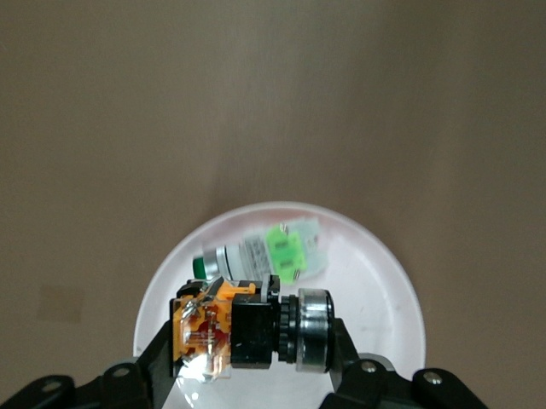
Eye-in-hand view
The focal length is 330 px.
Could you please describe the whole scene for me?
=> Two black gripper fingers reach in from the bottom of the picture, with a part that has a see-through orange section, a black middle and a silvery ring between them. Behind it, a round pale plate rests on a plain brown surface. A clear item with a bright green label lies on the plate.
How far away does the small white plate at (375, 280) sit from the point where this was shot? Roughly is fine.
=> 227 millimetres
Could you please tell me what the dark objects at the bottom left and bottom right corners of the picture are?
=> They are the black fingers of the gripper.
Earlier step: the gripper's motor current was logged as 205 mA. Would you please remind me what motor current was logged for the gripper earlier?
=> The gripper's motor current was logged as 205 mA.
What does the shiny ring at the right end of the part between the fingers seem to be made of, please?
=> Silvery metal, it seems.
the orange switch at (248, 333) vs the green marking at (287, 249), which is further away
=> the green marking
